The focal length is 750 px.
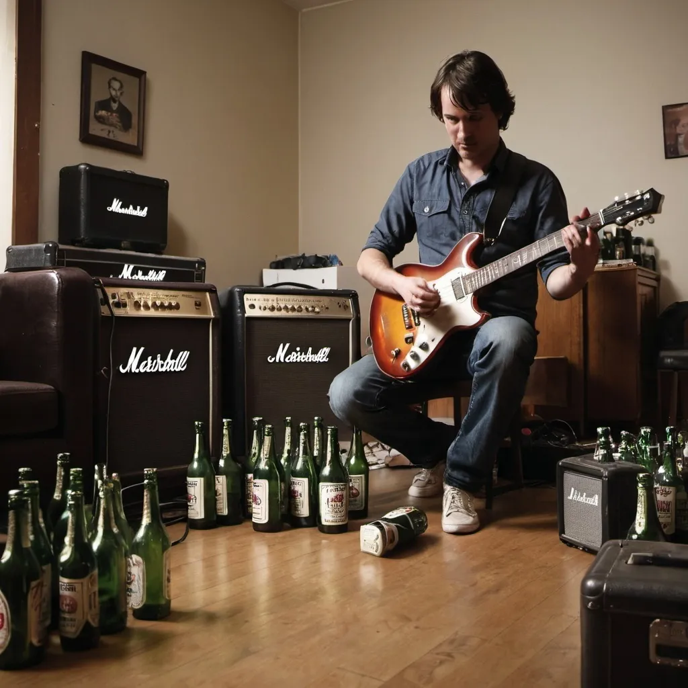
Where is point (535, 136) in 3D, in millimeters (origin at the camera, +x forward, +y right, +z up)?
(4152, 1053, 1142)

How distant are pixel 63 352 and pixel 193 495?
0.51 m

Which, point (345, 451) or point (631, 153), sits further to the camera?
point (631, 153)

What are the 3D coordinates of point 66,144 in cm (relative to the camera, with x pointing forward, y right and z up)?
(349, -128, 93)

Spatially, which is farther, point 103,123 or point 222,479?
point 103,123

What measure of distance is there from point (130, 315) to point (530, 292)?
1.16 m

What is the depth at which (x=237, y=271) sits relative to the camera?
4.45 meters

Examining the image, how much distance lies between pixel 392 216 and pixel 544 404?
1566 mm

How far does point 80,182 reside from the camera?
3227 millimetres

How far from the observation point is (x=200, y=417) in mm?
2326

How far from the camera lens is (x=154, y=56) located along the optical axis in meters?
3.94

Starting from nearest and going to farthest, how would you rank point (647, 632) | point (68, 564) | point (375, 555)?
point (647, 632) → point (68, 564) → point (375, 555)

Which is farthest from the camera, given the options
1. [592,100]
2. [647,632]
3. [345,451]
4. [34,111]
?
[592,100]

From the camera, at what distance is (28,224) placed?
3273 millimetres

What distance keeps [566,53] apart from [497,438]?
2.89m

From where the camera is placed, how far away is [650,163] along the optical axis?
3.85 m

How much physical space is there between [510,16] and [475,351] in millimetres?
2957

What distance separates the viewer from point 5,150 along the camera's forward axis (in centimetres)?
327

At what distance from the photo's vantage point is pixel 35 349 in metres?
2.03

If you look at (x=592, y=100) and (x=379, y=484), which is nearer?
(x=379, y=484)

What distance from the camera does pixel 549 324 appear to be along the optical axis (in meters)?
3.66

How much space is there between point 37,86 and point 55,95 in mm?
109

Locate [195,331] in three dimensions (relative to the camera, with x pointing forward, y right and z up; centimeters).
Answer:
(234, -46, 4)
